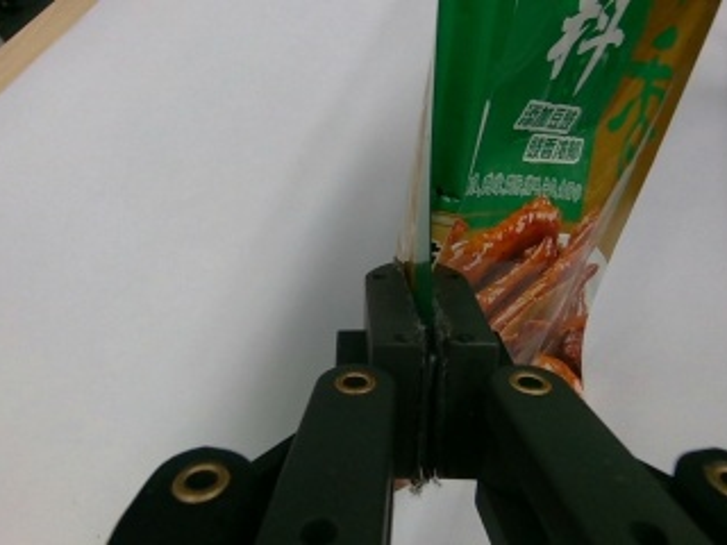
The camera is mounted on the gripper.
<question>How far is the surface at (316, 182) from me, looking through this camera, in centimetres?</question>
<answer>28.4</answer>
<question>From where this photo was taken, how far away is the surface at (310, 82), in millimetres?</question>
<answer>334</answer>
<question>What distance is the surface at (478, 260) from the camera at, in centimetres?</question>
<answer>12.4</answer>
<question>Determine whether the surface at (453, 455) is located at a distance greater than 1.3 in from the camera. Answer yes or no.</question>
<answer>yes</answer>
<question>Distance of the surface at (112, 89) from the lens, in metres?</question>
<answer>0.354</answer>
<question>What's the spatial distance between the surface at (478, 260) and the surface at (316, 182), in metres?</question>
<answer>0.177</answer>
